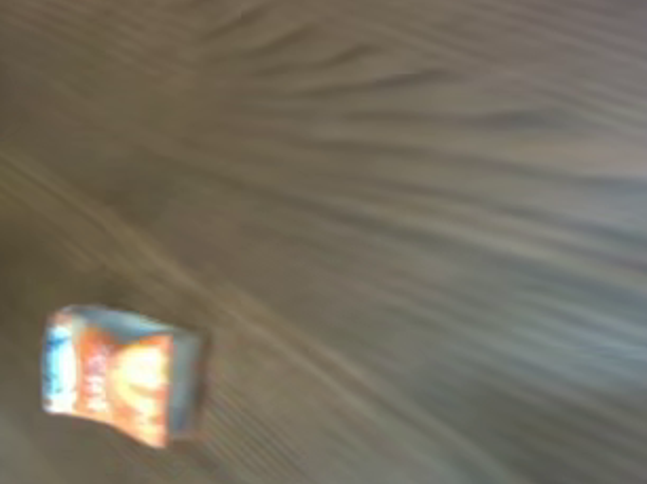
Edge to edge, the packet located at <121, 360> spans 54 mm.
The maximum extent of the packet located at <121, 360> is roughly 79 mm.
